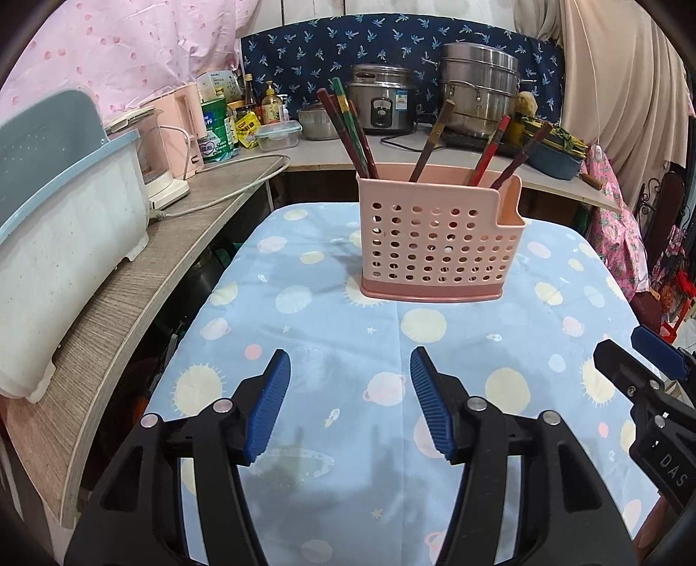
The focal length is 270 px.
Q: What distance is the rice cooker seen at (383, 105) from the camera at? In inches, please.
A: 29in
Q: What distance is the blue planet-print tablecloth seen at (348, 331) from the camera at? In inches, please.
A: 11in
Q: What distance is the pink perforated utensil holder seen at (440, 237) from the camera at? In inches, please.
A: 10in
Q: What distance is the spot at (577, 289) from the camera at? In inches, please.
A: 12in
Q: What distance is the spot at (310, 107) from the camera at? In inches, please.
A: 29in
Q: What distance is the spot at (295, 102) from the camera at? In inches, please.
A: 40in
